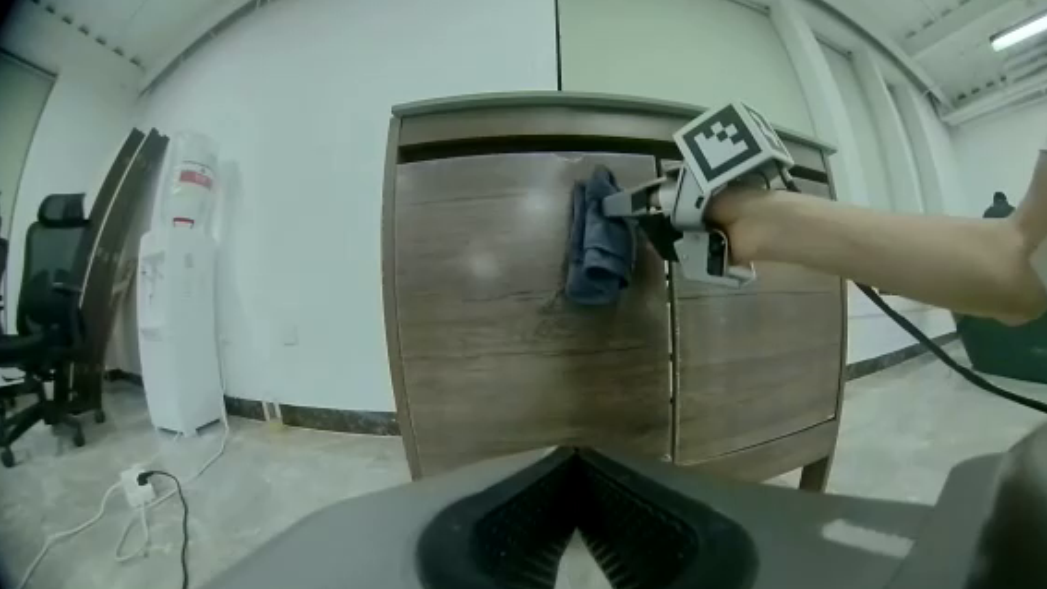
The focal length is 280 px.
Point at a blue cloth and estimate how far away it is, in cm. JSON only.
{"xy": [599, 242], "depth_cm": 30.7}
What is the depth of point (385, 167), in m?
0.312
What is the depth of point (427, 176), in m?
0.320
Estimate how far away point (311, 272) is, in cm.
79.6
